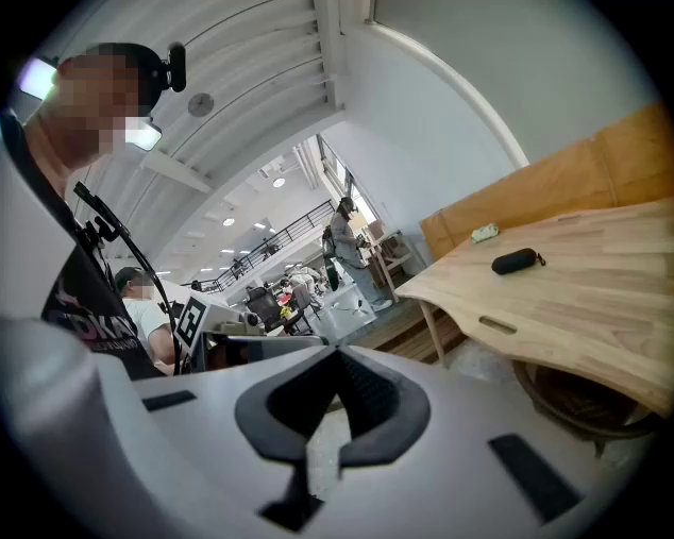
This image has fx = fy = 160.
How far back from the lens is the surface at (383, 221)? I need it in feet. 9.1 ft.
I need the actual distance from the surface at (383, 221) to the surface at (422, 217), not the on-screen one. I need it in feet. 4.0 ft.
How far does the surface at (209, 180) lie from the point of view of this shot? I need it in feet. 5.2 ft.
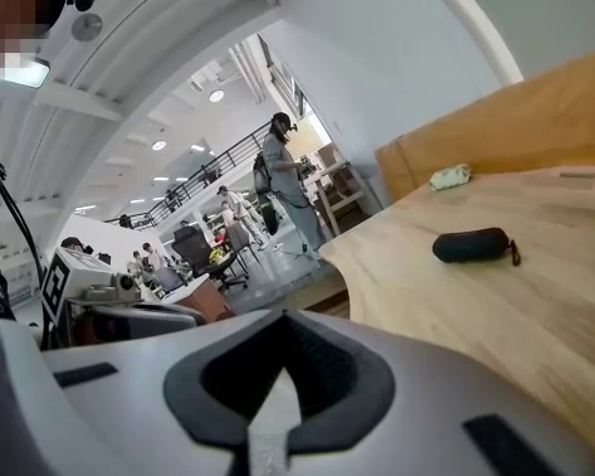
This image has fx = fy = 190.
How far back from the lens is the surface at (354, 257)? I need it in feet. 2.2 ft.
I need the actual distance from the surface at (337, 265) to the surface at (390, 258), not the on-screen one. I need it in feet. 0.7 ft.
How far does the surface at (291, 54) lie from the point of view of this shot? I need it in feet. 5.8 ft.
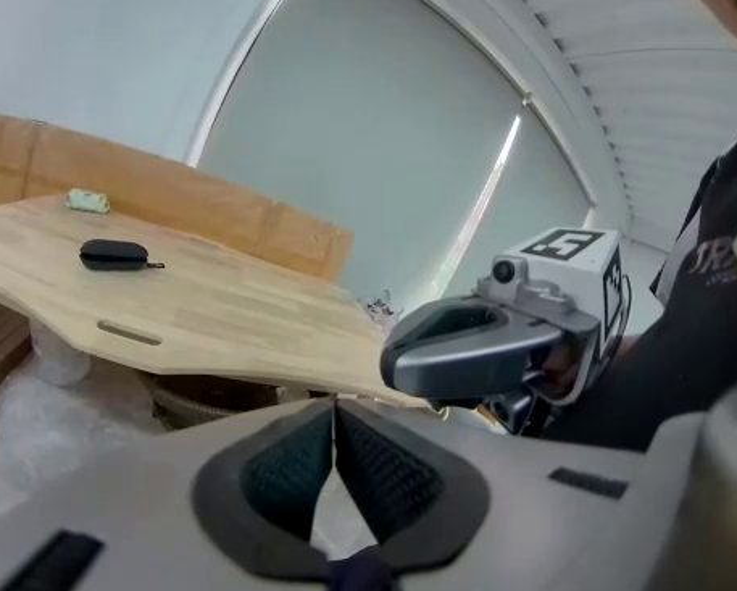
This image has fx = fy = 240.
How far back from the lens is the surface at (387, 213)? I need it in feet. 4.5 ft.
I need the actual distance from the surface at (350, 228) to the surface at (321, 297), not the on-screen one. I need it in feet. 1.8 ft.
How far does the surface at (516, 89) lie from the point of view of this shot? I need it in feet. 4.5 ft.
